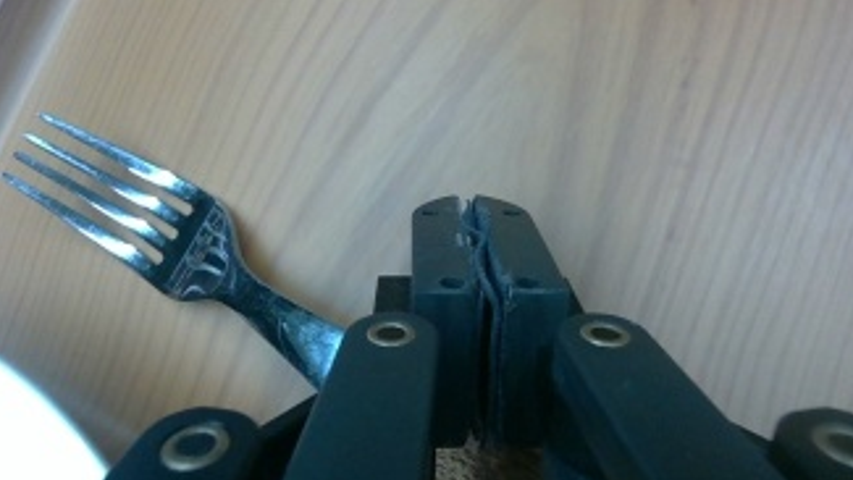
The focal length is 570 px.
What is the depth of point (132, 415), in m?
0.124
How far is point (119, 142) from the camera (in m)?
0.143
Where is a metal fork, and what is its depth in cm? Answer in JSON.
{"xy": [200, 271], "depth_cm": 12.6}
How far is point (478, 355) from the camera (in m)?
0.087
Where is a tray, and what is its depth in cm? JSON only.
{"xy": [720, 116], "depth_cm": 10.6}
